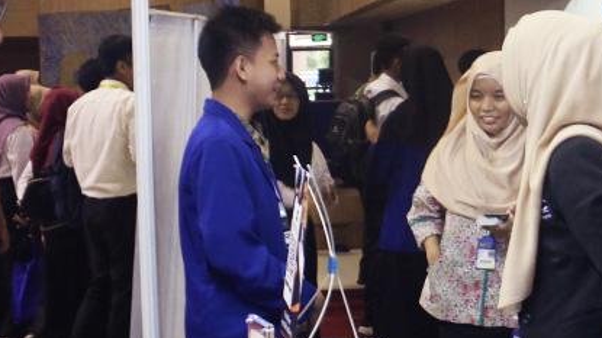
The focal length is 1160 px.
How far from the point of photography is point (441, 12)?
457 inches

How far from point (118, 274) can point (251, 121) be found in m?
2.10

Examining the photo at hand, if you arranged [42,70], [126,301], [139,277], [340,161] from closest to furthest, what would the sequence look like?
[139,277] → [126,301] → [340,161] → [42,70]

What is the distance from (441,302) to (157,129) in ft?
3.60

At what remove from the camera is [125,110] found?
5.35 m

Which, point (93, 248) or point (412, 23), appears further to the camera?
point (412, 23)

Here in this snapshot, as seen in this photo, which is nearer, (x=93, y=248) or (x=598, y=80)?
(x=598, y=80)

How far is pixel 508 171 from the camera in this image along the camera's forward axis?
3.21m

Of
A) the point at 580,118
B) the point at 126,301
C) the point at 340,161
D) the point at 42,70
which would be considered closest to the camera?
the point at 580,118

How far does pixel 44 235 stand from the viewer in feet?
20.3

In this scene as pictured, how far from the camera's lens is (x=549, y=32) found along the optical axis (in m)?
2.64

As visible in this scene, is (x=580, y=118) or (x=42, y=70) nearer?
(x=580, y=118)

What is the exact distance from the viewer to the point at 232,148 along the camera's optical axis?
9.88 ft

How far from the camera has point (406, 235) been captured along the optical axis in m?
4.43

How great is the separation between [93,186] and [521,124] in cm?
279

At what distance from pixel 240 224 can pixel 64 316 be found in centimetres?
355

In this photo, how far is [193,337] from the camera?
3071 millimetres

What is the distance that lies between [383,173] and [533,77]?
190cm

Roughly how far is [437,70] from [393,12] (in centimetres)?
855

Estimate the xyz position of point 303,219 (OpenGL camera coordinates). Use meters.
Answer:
(0.01, -0.12, -2.71)

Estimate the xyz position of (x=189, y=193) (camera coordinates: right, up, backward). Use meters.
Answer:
(-0.29, -0.07, -3.09)

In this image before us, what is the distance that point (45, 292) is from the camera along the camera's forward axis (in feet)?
20.6

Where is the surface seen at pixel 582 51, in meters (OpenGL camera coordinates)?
(0.61, 0.26, -2.53)
